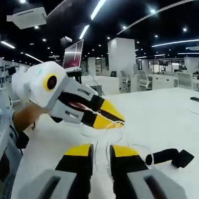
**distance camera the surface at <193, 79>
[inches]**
Estimated at 62.5 inches.

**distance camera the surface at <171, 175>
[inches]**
Estimated at 4.3 inches.

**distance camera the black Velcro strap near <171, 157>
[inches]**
Estimated at 4.8 inches.

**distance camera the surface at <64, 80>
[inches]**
Estimated at 7.3 inches.

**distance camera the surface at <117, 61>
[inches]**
Estimated at 178.8 inches.

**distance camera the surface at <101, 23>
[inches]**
Estimated at 131.8 inches.

